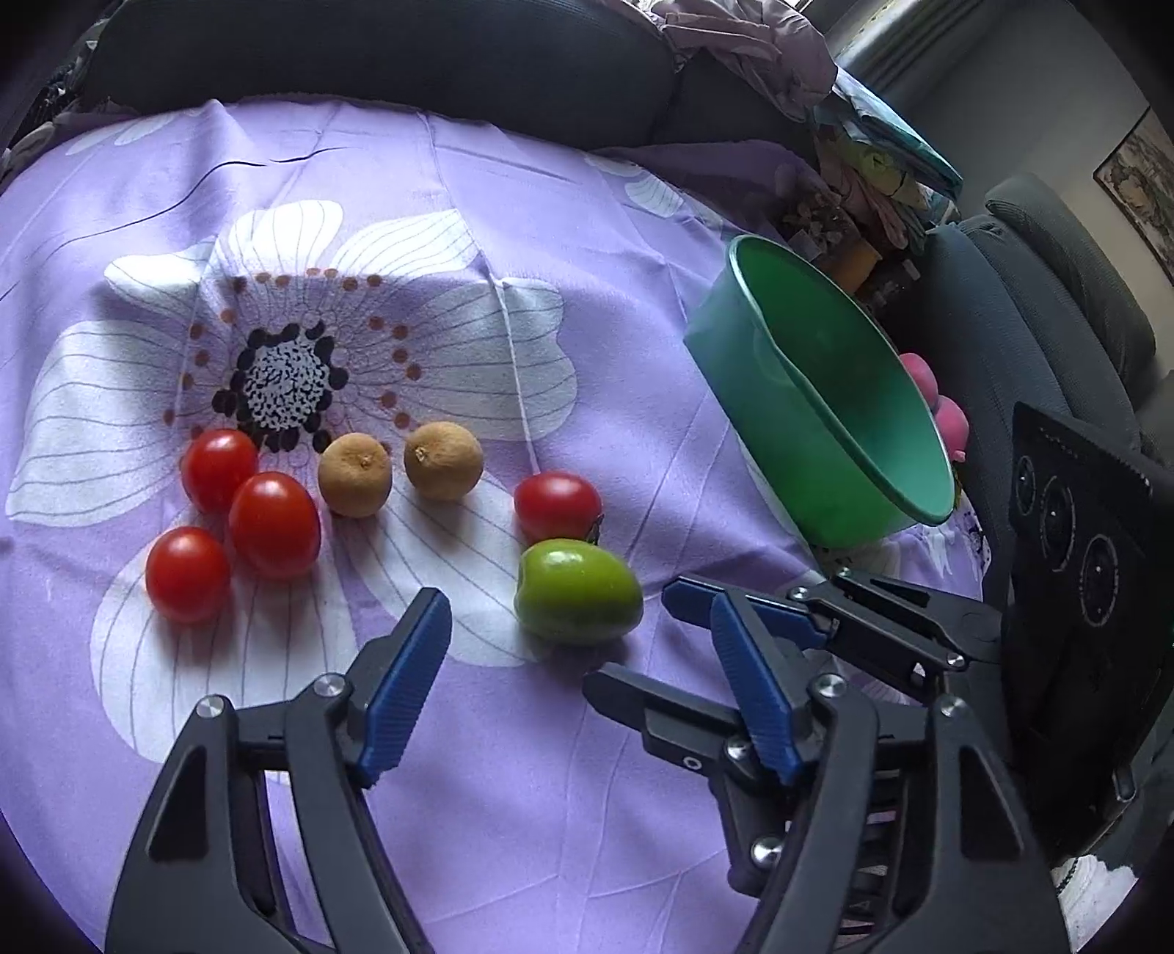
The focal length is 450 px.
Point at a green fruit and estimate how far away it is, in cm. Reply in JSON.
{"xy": [577, 591], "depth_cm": 12.8}
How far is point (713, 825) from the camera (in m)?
0.116
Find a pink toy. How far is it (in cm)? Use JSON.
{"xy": [946, 418], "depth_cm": 47.6}
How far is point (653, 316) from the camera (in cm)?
21.1
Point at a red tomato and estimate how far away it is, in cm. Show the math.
Location: (557, 505)
Endpoints: (513, 510), (601, 502)
Span in pixels = sqrt((601 - 513)**2 + (510 - 502)**2) = 88 px
Physical span ~ 3.0 cm
Depth = focal length * physical span / span in pixels = 450 * 3.0 / 88 = 15.3 cm
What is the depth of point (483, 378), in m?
0.167
